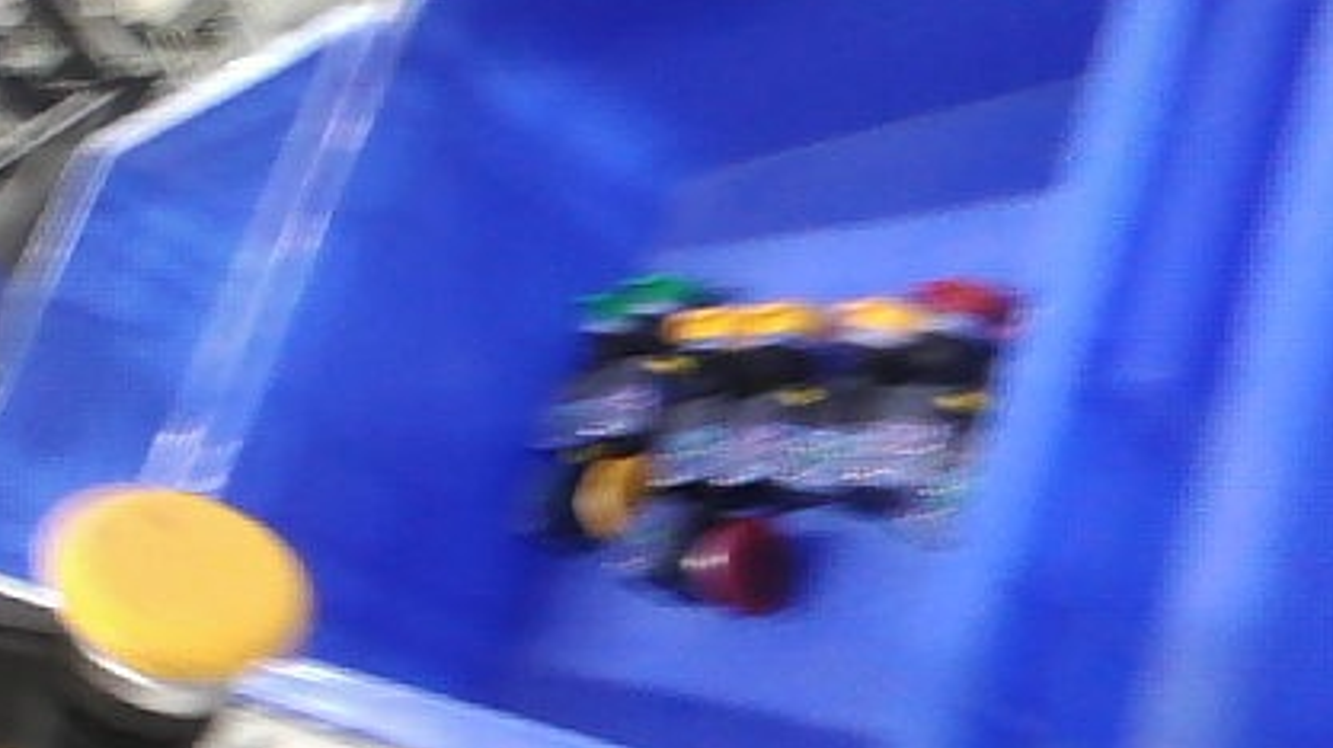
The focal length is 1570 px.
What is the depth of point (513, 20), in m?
0.68
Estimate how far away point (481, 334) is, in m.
0.70
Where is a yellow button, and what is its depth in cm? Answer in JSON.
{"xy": [177, 586], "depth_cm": 23.5}
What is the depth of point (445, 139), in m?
0.69
